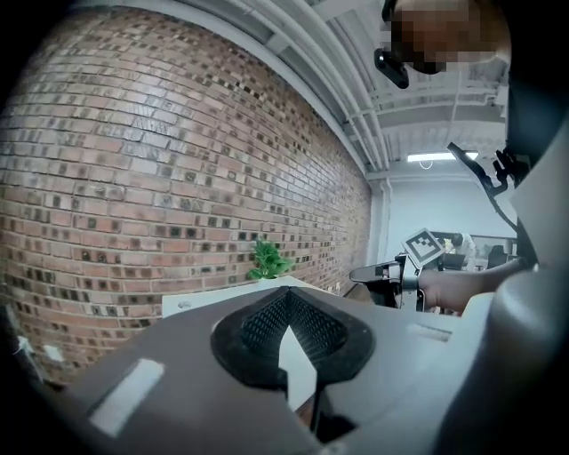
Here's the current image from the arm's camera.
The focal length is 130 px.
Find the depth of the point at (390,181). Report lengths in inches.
Approx. 94.7 in
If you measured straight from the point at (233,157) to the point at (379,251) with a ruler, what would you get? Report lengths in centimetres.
Approx. 334.7 cm
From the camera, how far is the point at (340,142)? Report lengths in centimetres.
Approx. 158.1 cm
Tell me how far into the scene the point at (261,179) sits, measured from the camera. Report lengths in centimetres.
Approx. 76.6 cm
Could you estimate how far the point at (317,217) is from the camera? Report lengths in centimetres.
Approx. 123.2 cm
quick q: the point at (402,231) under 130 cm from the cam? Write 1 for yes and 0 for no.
0
